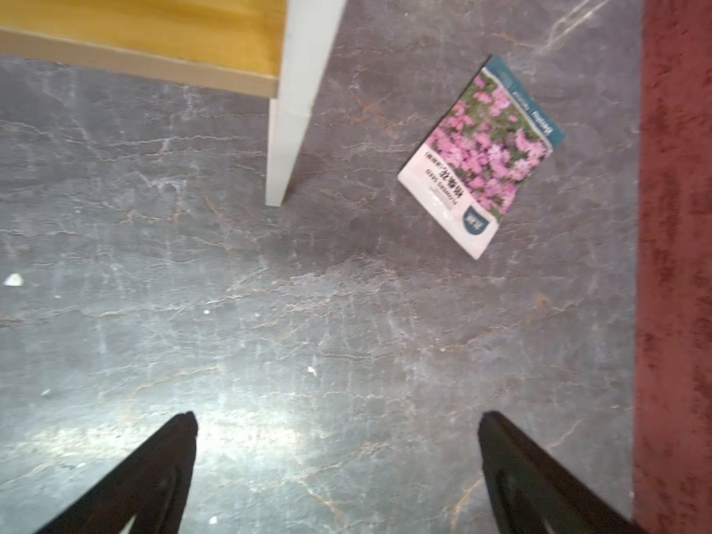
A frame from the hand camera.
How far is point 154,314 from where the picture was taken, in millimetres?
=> Around 215 mm.
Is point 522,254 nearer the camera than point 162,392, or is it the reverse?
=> That would be point 162,392.
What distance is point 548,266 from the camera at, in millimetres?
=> Point 548,266 sits about 341 mm away.
